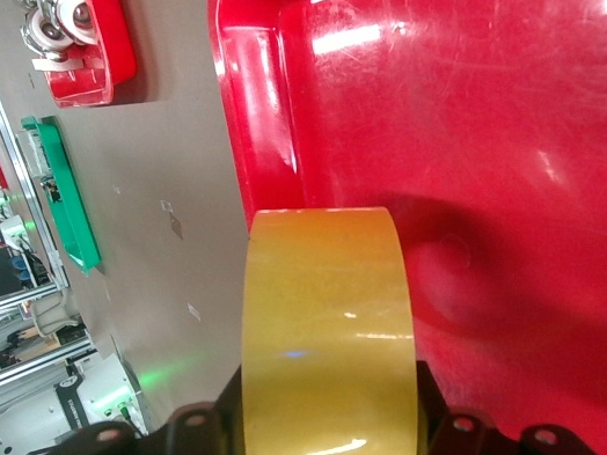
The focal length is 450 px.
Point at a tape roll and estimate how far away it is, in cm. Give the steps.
Pixel: (328, 344)
Edges: (242, 353), (413, 350)
Size in the image = sqrt((413 - 242)**2 + (353 - 350)**2) = 171 px
Actual size ~ 4.8 cm
Distance = focal length * actual size / size in the image = 450 * 4.8 / 171 = 12.6 cm
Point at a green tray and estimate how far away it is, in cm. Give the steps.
Pixel: (68, 212)
Edges: (38, 121), (88, 273)
Size in the image = sqrt((88 - 38)**2 + (273 - 121)**2) = 160 px
Actual size ~ 31.6 cm
Distance = focal length * actual size / size in the image = 450 * 31.6 / 160 = 88.9 cm
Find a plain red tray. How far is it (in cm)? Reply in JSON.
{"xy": [536, 118], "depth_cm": 14.8}
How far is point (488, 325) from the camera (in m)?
0.19
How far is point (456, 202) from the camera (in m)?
0.18
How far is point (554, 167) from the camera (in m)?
0.15
